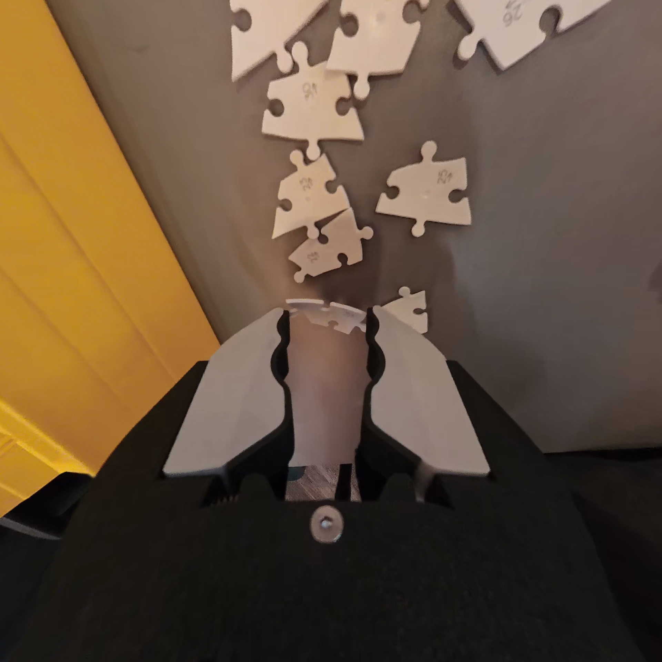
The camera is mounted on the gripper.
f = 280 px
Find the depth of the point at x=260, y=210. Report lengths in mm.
Maybe 135mm.

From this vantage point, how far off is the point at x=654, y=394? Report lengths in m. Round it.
It's about 0.16m away.

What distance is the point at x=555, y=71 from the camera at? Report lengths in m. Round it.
The depth is 0.09m.

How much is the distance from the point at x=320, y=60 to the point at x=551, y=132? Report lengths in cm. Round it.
Roughly 9cm in a straight line.

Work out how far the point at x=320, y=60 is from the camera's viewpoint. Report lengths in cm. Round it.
Its depth is about 10cm.

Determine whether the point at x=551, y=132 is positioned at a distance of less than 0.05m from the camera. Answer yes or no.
No

